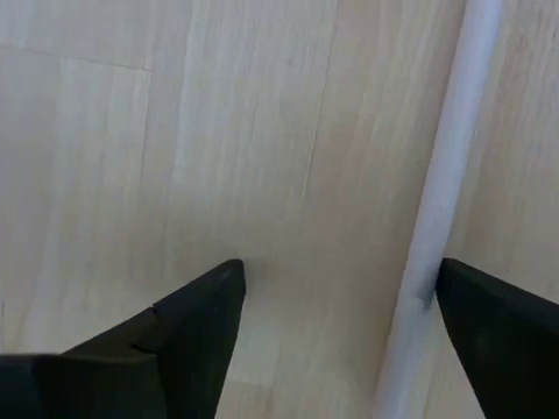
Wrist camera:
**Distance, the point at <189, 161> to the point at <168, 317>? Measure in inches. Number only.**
2.0

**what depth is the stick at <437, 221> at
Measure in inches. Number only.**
4.0

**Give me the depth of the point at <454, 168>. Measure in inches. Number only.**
3.9

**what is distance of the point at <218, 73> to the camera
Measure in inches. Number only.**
4.1

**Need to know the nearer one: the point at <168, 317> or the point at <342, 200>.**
point at <168, 317>

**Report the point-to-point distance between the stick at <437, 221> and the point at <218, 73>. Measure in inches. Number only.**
2.9

